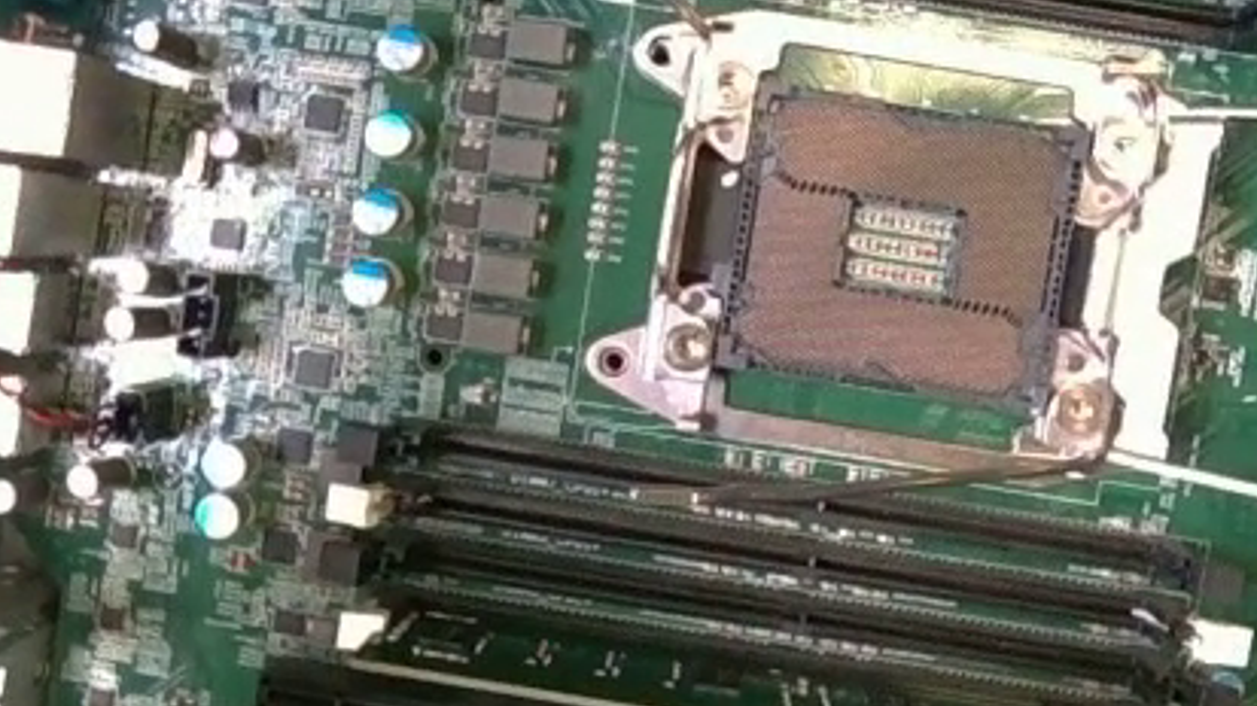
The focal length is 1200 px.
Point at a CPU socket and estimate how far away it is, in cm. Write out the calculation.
Location: (908, 214)
Edge pixels: (664, 207), (1161, 276)
Size in the image = √((1161 − 664)² + (276 − 207)²) = 502 px
Actual size ≈ 8.7 cm
Depth = focal length × actual size / size in the image = 1200 × 8.7 / 502 = 20.8 cm
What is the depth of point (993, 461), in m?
0.216
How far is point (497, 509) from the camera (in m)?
0.215
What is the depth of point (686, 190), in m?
0.216
